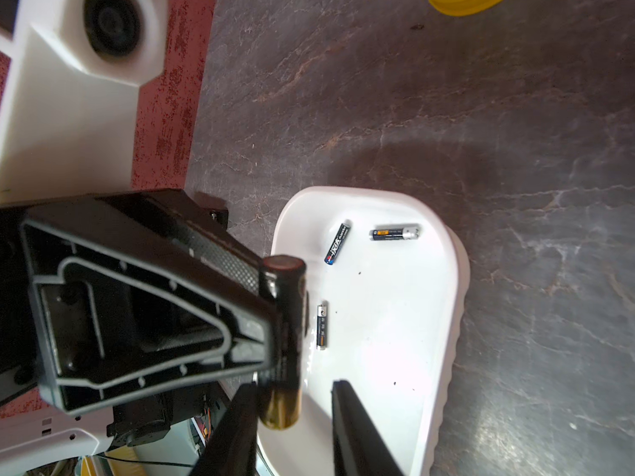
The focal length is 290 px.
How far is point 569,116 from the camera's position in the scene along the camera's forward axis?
191 mm

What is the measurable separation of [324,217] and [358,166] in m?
0.06

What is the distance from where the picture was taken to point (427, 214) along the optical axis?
0.18 metres

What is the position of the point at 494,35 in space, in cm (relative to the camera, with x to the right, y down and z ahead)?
(12.7, -13.7, 21.9)

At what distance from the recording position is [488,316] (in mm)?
214

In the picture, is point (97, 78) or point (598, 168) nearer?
point (97, 78)

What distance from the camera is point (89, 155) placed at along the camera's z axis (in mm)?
104

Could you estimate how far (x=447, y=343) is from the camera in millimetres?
169

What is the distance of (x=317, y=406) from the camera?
308 mm

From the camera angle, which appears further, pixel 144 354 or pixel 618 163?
pixel 618 163

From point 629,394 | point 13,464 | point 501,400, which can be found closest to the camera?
point 629,394

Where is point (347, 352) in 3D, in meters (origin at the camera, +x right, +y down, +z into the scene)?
(0.028, 0.105, 0.287)

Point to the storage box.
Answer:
(394, 339)

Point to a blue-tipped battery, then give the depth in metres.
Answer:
[337,243], 0.292 metres

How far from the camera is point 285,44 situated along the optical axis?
0.38 m

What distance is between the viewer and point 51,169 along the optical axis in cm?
9.5

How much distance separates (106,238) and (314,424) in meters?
0.29

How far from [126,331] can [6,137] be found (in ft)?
0.23

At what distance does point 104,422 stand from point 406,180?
432mm
